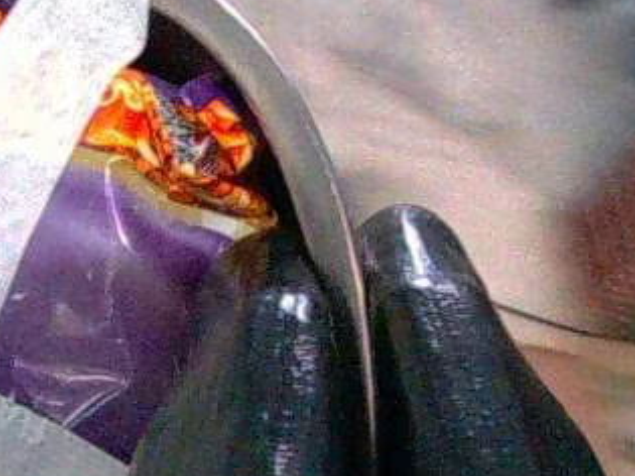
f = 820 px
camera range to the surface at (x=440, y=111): 104 cm
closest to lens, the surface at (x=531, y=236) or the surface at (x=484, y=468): the surface at (x=484, y=468)
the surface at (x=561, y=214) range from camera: 103 cm
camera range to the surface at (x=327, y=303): 8 cm
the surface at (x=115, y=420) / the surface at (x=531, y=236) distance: 93 cm
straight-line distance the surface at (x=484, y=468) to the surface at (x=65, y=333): 6 cm
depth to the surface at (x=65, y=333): 11 cm
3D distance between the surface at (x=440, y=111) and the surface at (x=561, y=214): 19 cm
